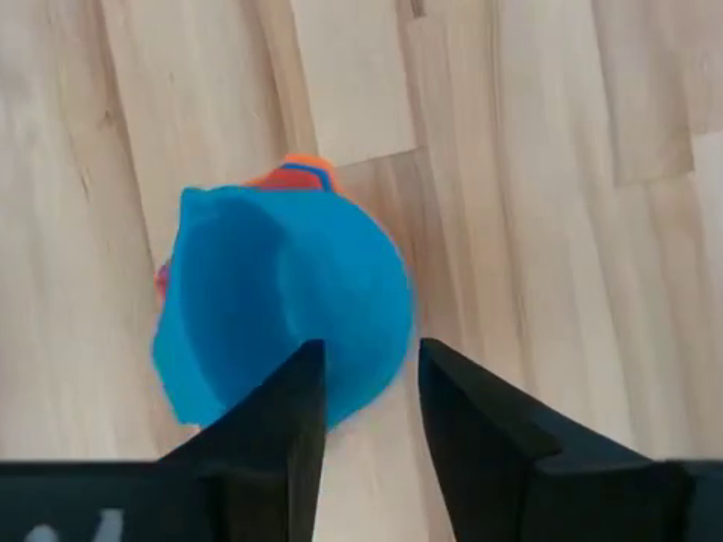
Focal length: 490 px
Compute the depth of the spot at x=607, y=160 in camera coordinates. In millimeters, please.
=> Maybe 193 millimeters.
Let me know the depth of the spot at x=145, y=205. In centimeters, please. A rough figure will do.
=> About 23 centimeters from the camera.
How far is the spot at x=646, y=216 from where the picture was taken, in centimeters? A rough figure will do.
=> Depth: 19 centimeters.
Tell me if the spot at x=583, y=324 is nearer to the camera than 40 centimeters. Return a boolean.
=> True
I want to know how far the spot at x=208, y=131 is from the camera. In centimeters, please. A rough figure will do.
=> That's 22 centimeters.
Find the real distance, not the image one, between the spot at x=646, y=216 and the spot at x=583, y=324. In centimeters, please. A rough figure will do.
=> They're about 5 centimeters apart.
